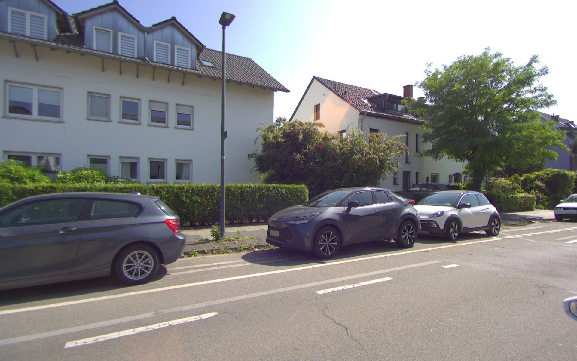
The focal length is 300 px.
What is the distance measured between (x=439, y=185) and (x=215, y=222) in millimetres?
14656

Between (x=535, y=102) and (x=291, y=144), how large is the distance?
16036 mm

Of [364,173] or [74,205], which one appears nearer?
[74,205]

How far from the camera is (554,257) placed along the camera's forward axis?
6.01 meters

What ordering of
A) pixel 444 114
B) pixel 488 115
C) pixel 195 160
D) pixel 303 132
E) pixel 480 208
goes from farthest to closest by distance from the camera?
pixel 444 114 → pixel 488 115 → pixel 195 160 → pixel 303 132 → pixel 480 208

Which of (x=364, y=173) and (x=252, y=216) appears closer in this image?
(x=252, y=216)

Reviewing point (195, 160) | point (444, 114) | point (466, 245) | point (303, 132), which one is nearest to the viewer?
point (466, 245)

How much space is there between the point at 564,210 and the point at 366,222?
15049 mm

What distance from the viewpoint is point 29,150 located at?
40.6ft

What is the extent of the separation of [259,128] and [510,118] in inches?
602

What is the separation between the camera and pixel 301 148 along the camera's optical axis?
14392 millimetres

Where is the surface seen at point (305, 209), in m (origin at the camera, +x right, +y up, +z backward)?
(0.32, -0.57, -6.50)

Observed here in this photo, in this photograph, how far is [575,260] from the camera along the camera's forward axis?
19.0 feet

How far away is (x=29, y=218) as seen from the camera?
406cm

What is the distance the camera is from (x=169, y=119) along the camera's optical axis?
15.0 m

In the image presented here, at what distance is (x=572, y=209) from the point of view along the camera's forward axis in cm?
1501

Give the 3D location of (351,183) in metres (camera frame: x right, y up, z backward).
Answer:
(3.06, -0.04, -14.99)

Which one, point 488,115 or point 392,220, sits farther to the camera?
point 488,115

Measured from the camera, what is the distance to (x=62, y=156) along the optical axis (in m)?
12.9

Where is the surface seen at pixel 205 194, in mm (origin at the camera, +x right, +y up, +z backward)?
(-2946, -407, -10265)

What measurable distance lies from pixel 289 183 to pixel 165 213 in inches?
285

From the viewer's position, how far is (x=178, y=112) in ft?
56.8

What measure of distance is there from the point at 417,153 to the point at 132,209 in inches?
931
